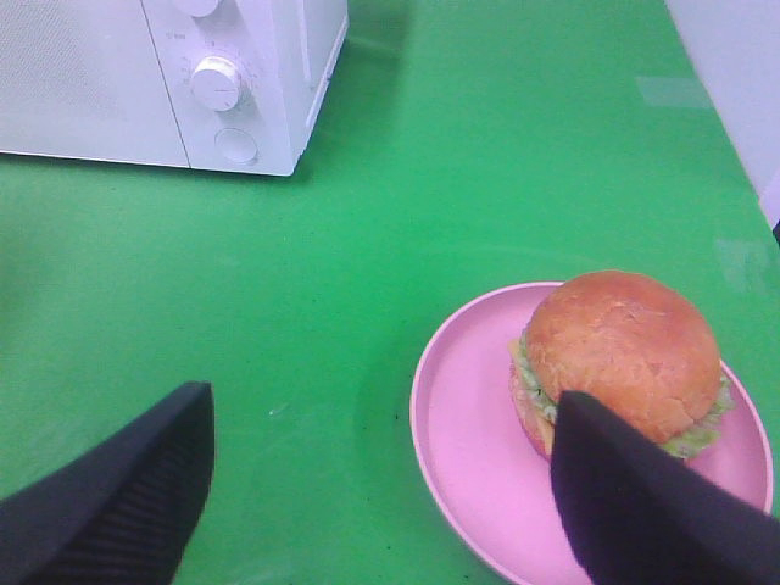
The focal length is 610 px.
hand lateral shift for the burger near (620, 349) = 114 mm right.
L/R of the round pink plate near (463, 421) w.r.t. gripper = Right.
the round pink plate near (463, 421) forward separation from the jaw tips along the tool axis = 225 mm.
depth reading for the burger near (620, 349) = 305 mm.
